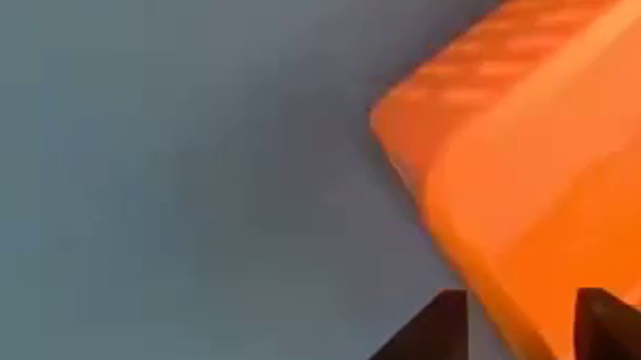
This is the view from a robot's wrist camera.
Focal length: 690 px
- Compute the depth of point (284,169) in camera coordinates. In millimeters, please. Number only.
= 134
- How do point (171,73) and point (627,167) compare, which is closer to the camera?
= point (171,73)
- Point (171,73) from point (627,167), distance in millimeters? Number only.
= 110
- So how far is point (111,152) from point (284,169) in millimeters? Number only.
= 30
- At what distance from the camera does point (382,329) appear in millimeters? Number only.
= 150
